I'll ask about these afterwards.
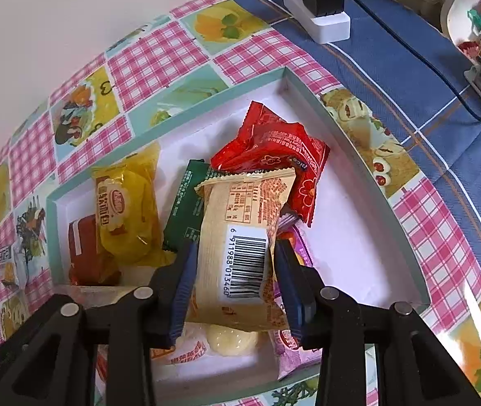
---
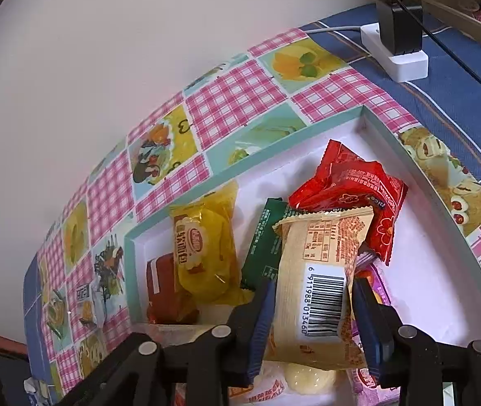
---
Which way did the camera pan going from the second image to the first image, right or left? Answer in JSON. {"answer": "right"}
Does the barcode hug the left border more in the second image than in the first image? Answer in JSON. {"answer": "no"}
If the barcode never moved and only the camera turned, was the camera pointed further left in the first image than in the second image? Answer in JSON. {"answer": "no"}
